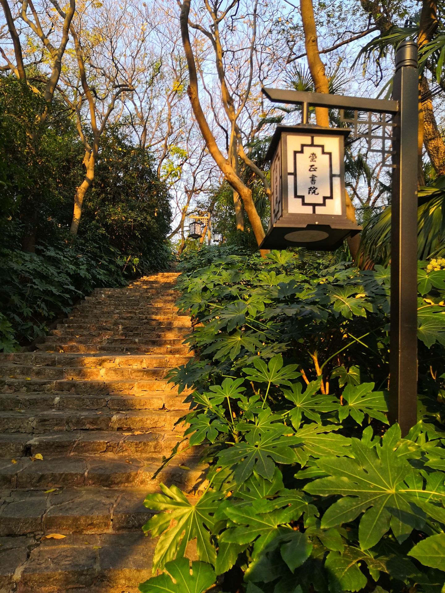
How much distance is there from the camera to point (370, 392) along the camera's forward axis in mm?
1636

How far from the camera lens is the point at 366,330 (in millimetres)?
1979

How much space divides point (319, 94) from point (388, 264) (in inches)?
69.1

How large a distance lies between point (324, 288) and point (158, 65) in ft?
50.6

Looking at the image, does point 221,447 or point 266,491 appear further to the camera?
point 221,447

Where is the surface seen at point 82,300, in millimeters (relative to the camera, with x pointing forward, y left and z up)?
(7961, 2903, -93)

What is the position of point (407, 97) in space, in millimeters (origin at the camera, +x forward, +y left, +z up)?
(1599, -771, 830)

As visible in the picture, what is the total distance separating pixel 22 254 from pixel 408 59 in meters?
6.66

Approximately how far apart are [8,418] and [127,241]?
8.91 meters

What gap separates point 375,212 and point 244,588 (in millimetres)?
8145

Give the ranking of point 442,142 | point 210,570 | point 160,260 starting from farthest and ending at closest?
point 160,260 → point 442,142 → point 210,570

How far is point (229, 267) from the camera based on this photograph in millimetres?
3684

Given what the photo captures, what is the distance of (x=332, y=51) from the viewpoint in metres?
7.91

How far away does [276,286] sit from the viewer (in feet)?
7.88

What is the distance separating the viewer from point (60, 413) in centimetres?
374

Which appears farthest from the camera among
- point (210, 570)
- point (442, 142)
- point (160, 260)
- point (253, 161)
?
point (160, 260)

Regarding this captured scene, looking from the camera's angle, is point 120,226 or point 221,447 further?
point 120,226

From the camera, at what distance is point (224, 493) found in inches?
57.1

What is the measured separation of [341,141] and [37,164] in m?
7.13

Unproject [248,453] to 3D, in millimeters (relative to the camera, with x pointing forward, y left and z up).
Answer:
(1377, -94, -564)

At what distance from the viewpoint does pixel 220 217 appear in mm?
15875

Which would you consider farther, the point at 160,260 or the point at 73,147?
the point at 160,260

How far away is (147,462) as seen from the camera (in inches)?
122
